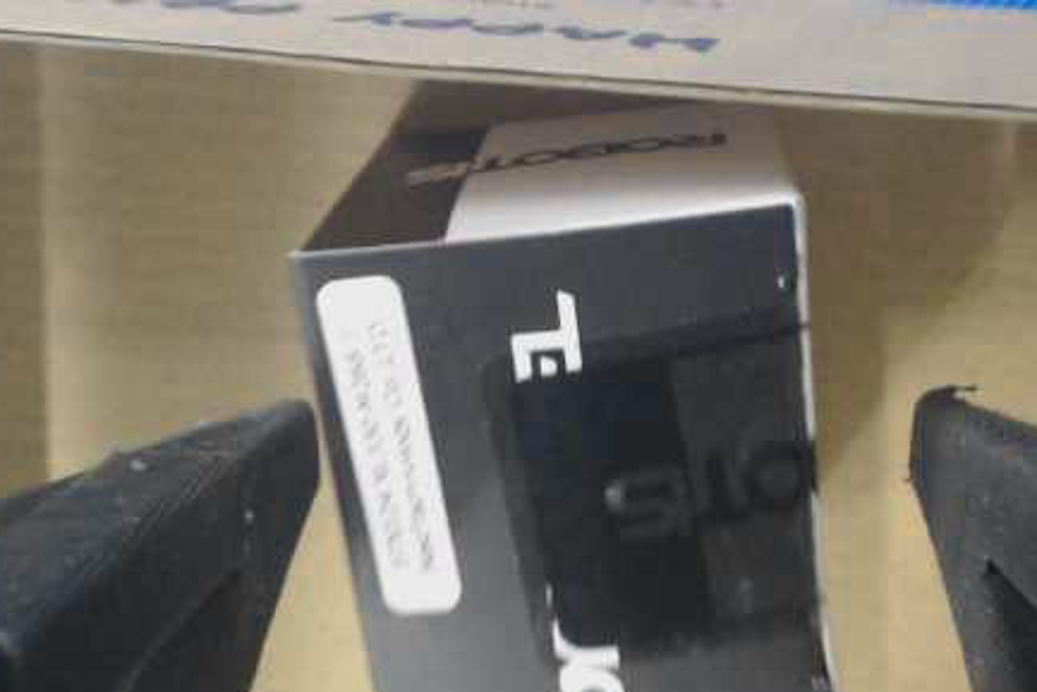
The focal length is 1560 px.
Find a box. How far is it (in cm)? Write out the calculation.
Position in the image: (552, 310)
Edge pixels: (334, 468), (810, 415)
Apparent size = √((810 - 334)² + (468 - 415)²) = 479 px
Real size ≈ 4.7 cm
Distance = focal length · real size / apparent size = 1560 · 4.7 / 479 = 15.3 cm
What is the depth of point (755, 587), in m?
0.155
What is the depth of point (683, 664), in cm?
15.8
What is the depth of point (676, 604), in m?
0.156
